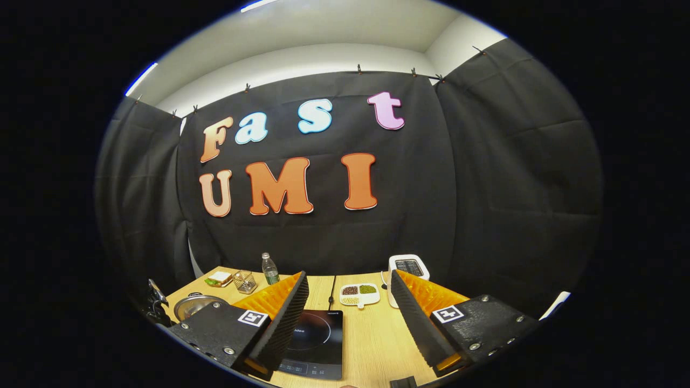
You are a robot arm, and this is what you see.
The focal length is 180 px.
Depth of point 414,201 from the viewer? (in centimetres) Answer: 81.0 centimetres
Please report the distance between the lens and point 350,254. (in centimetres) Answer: 81.5 centimetres
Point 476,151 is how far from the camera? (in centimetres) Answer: 65.5 centimetres
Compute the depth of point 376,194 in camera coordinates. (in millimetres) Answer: 812 millimetres
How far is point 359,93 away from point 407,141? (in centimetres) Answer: 42.0 centimetres
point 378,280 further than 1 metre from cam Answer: no
